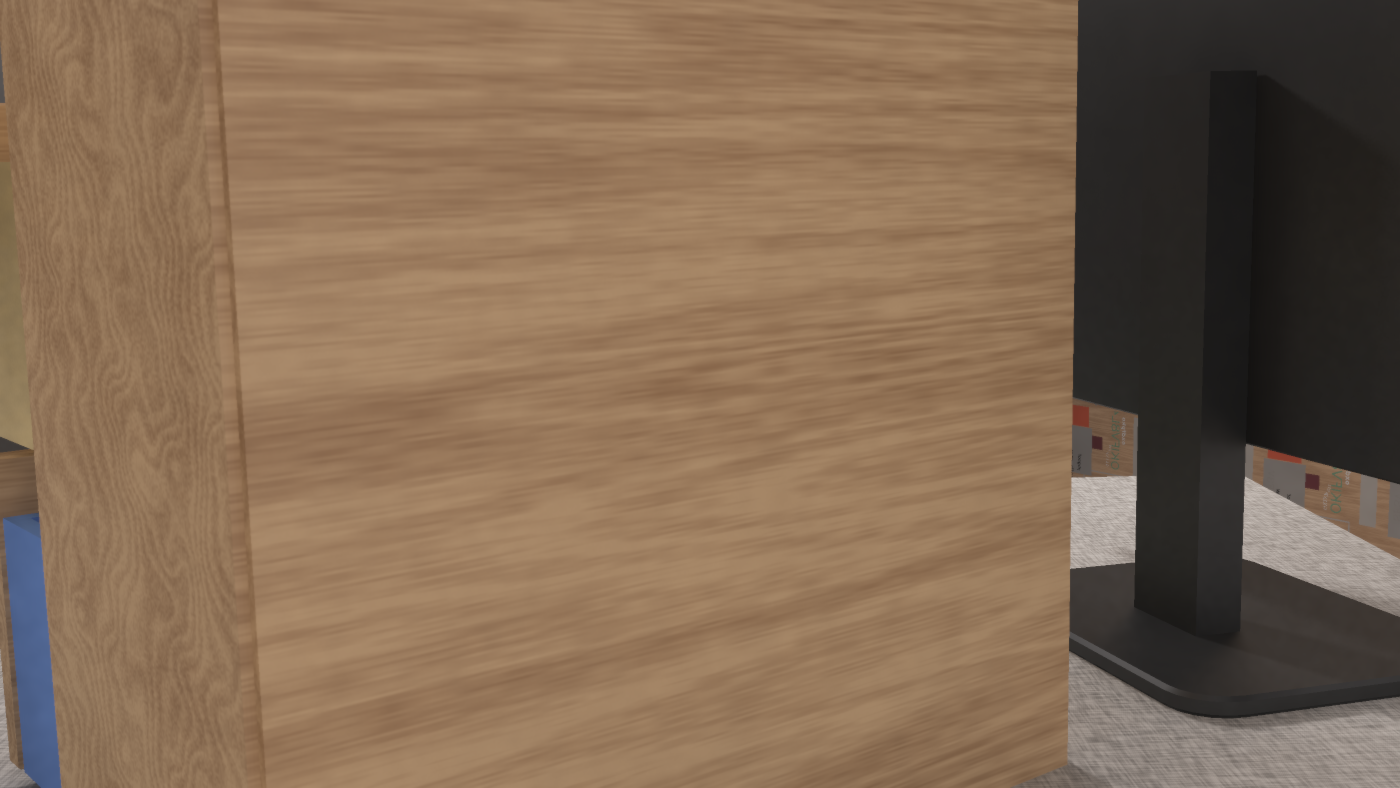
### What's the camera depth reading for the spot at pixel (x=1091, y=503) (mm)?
~1107mm

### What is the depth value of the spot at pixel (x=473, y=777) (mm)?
~448mm

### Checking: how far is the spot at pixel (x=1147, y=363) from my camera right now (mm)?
~787mm

